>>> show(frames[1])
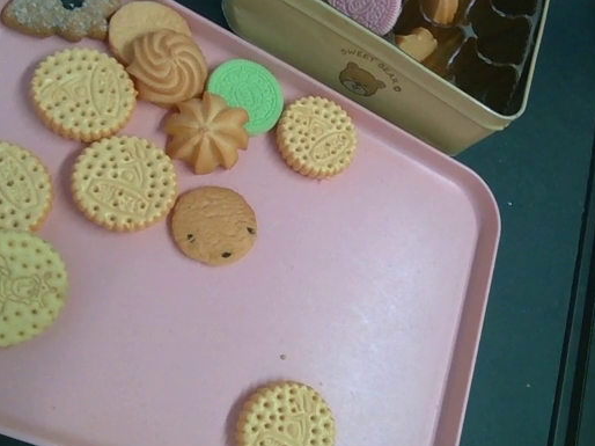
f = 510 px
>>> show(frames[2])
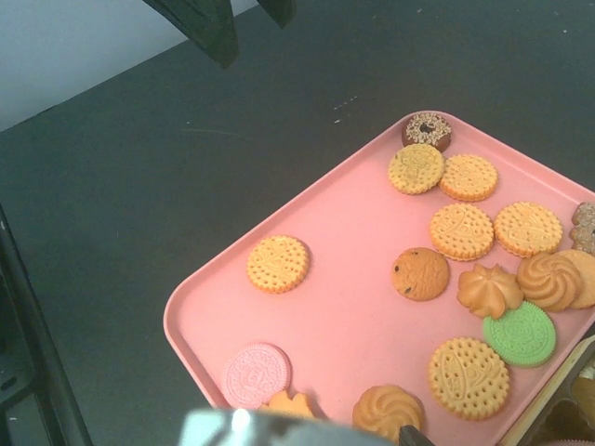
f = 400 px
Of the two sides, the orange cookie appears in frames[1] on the left.
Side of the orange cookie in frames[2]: right.
